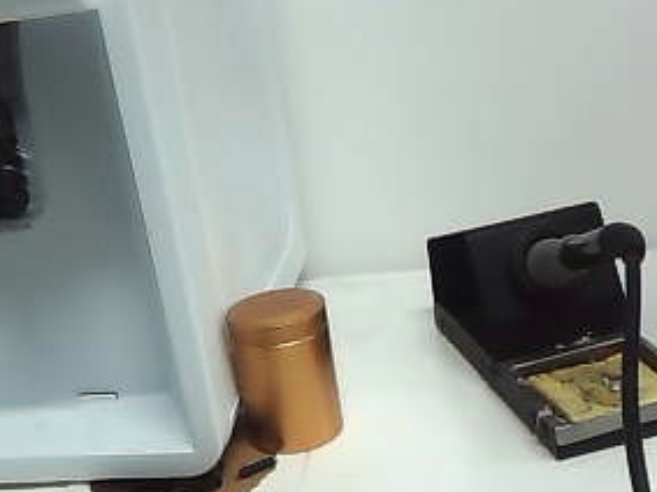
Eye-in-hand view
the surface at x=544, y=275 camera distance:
0.512 meters
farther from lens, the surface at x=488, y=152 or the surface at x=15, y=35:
The surface at x=488, y=152
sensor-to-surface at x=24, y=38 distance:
0.472 meters
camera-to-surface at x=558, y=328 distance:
0.526 meters
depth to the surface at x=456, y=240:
0.545 meters
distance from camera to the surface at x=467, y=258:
0.534 meters
